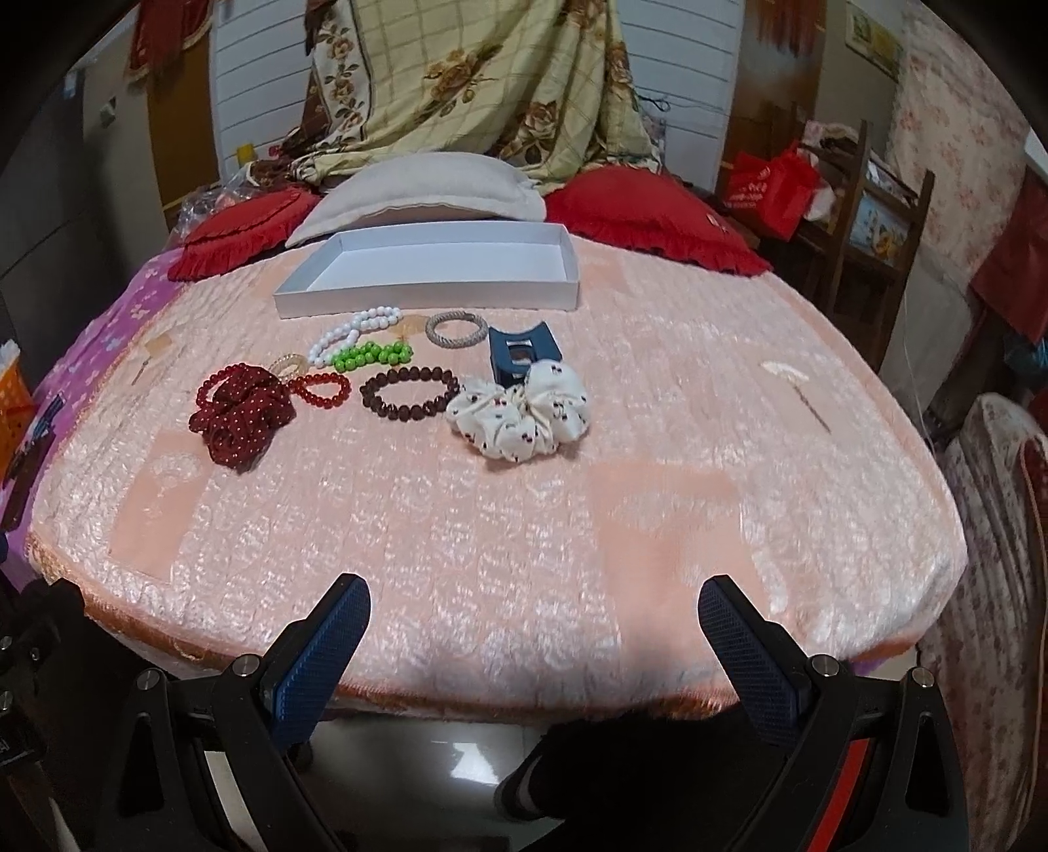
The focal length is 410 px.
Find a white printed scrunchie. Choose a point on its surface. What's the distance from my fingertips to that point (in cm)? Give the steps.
Where the fingertips would meet: pixel (530, 577), depth ≈ 12.9 cm
White printed scrunchie: pixel (521, 420), depth ≈ 24.3 cm
Ahead = object depth − fingertip depth = 24.3 − 12.9 = 11.4 cm
Right of the fingertips ≈ -0.5 cm
Down from the fingertips ≈ -6.4 cm
Straight-line distance = √(ahead² + right² + down²) = √(11.4² + (-0.5)² + (-6.4)²) = 13.1 cm
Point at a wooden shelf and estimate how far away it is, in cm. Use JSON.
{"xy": [841, 242], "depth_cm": 75.2}
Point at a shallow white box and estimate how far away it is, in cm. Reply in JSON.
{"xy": [426, 292], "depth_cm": 37.0}
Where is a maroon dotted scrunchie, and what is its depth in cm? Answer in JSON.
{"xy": [240, 413], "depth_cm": 24.1}
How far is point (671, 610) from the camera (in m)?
0.197
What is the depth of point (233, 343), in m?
0.348
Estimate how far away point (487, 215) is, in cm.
52.8
